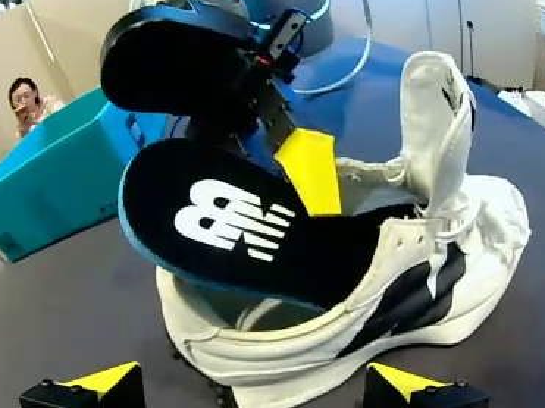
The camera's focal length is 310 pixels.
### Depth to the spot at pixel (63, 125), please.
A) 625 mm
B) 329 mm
A)

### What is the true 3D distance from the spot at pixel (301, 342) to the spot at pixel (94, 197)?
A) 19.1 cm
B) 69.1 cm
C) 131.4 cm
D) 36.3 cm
D)

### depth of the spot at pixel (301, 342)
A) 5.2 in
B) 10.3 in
A)

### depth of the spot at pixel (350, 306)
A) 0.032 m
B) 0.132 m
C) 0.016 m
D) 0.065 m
B)

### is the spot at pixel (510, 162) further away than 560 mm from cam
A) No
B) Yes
A)

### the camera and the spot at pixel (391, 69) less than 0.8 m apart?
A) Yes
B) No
A)

